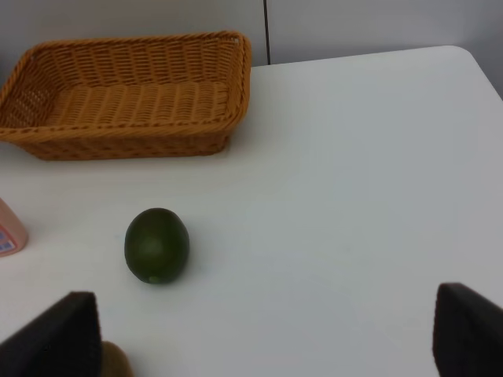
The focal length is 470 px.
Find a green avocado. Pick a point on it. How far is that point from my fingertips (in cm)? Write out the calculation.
Where the fingertips would meet: at (268, 313), depth ≈ 12.0 cm
Green avocado: at (156, 247), depth ≈ 40.9 cm
Ahead = object depth − fingertip depth = 40.9 − 12.0 = 28.9 cm
Right of the fingertips ≈ -8.6 cm
Down from the fingertips ≈ 1.7 cm
Total distance = √(ahead² + right² + down²) = √(28.9² + (-8.6)² + 1.7²) = 30.2 cm
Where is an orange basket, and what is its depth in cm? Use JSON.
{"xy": [149, 96], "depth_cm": 64.1}
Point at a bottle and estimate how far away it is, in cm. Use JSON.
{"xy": [12, 232], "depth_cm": 45.3}
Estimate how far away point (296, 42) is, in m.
0.667
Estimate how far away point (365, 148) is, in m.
0.535
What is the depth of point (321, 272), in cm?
43.0
